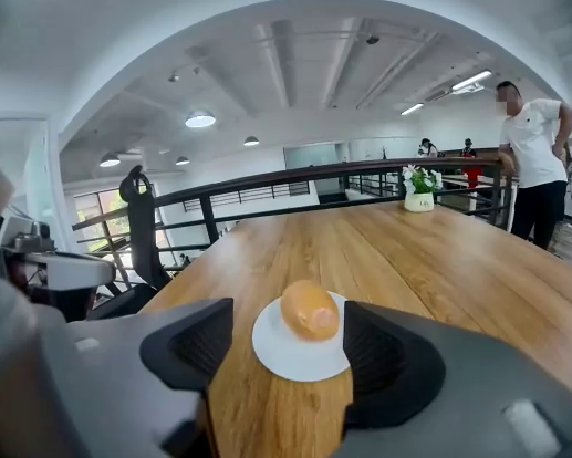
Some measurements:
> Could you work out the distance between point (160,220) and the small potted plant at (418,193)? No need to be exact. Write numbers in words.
Twenty-seven feet
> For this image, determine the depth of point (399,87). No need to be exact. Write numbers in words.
Eleven feet
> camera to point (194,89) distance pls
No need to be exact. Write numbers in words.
Ten feet
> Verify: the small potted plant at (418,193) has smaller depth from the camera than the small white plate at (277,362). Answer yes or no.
No
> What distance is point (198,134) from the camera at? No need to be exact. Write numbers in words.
Seventeen feet
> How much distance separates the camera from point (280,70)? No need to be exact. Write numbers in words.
Ten feet
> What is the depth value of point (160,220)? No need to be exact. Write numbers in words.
Twenty feet
